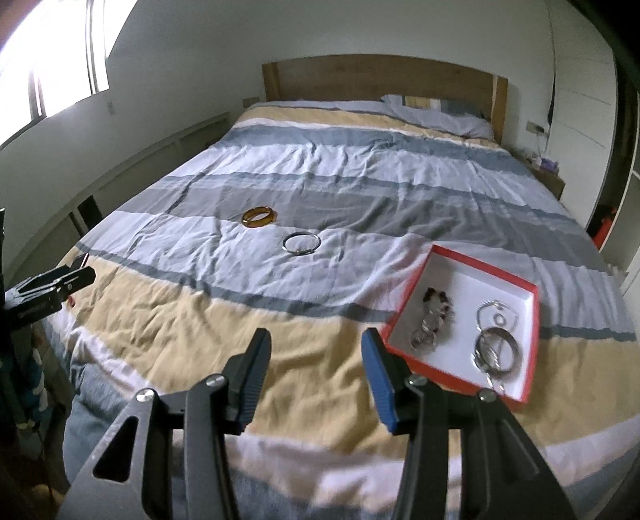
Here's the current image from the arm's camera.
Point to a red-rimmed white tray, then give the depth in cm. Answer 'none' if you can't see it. (460, 323), 30 cm
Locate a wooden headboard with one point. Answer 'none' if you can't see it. (380, 78)
